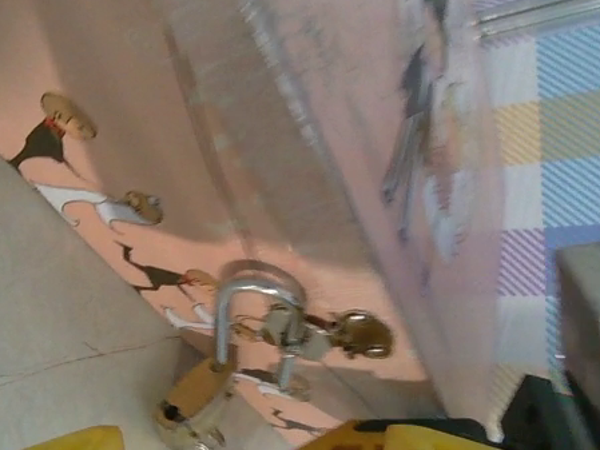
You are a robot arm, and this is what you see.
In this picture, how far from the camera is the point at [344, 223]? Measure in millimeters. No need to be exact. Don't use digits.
One hundred nine millimetres
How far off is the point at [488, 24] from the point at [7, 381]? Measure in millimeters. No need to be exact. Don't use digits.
Seven hundred eighty-seven millimetres
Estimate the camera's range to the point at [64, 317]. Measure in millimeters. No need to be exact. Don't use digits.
One hundred forty-one millimetres
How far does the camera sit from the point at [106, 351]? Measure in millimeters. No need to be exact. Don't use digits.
One hundred fifty-four millimetres
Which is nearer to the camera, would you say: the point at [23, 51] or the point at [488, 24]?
The point at [23, 51]
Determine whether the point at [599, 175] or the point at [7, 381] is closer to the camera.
The point at [7, 381]
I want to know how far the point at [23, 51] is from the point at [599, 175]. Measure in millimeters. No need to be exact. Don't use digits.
Seven hundred twenty-one millimetres
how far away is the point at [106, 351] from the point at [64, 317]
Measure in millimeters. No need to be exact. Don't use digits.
Nineteen millimetres
